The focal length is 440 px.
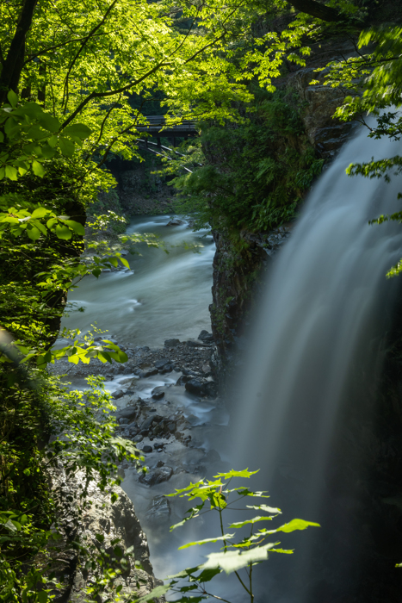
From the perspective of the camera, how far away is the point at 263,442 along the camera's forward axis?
31.6 ft

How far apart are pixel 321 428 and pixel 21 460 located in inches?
230

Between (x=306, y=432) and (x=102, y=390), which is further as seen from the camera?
(x=306, y=432)

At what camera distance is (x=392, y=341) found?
6708 millimetres

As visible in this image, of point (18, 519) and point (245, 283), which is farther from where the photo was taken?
point (245, 283)

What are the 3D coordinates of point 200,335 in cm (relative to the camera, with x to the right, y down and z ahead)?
(-2, 113, 1545)

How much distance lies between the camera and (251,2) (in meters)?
6.06

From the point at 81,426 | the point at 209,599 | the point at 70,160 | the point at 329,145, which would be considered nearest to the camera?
the point at 81,426

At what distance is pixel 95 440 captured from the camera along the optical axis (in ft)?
11.6

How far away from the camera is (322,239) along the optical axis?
880cm

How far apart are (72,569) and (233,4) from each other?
23.6 ft

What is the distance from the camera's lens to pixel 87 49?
6.15 meters

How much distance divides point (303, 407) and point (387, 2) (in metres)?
9.72

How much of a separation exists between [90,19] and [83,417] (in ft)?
19.3

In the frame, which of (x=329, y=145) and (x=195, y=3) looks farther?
(x=329, y=145)

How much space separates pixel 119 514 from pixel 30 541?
342 cm

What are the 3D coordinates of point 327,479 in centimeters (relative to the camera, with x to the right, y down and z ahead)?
(221, 306, 798)

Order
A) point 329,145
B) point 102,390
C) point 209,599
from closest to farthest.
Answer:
1. point 102,390
2. point 209,599
3. point 329,145

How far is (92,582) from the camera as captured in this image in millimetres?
3582

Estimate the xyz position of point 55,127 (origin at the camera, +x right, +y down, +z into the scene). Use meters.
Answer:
(-0.46, -0.55, 1.36)

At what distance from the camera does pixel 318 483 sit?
26.8ft

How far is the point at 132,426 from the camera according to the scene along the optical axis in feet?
36.4

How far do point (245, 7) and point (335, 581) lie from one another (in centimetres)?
893
